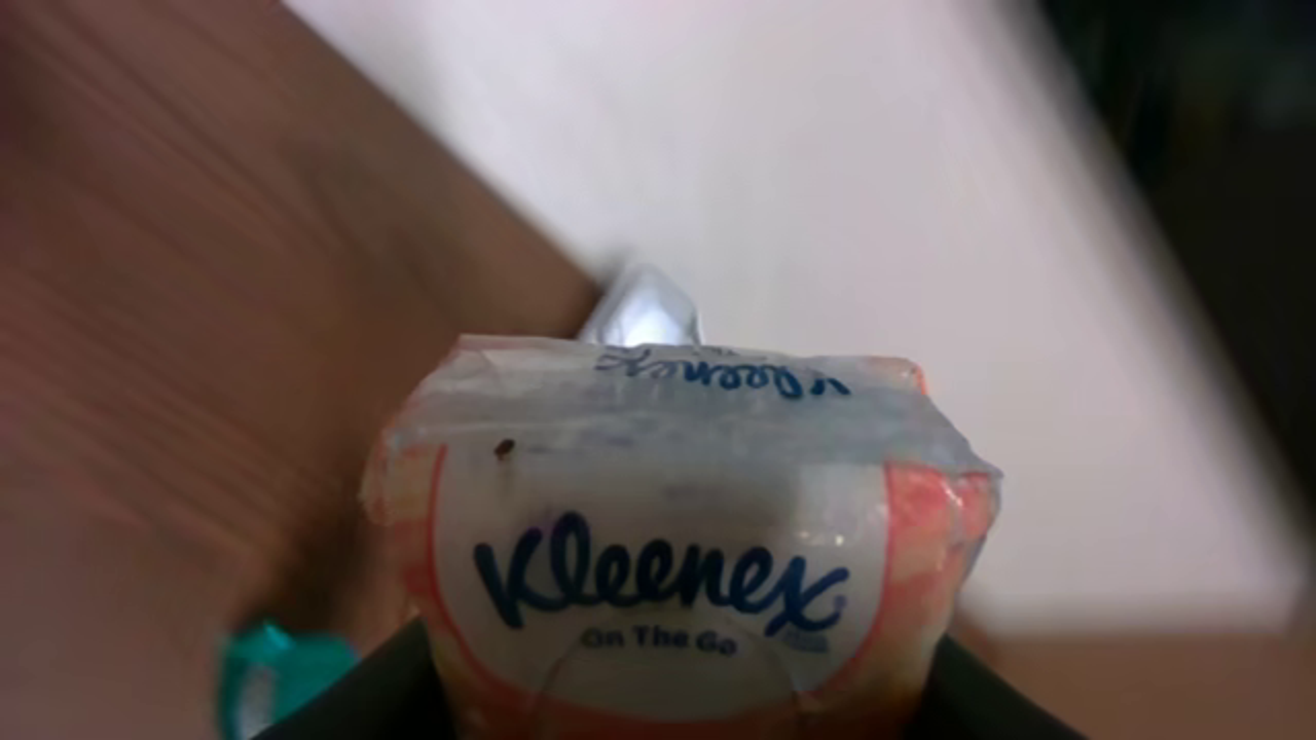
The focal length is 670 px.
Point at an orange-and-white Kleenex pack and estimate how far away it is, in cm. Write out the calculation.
Pixel: (687, 516)
Edges: (391, 536), (979, 542)
Apparent size = √((979 - 391)² + (542 - 536)²) = 588 px
Physical size ≈ 5.4 cm
Distance = focal length · physical size / apparent size = 670 · 5.4 / 588 = 6.2 cm
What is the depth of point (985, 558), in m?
0.859
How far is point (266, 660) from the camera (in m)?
0.379
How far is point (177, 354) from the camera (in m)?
0.389
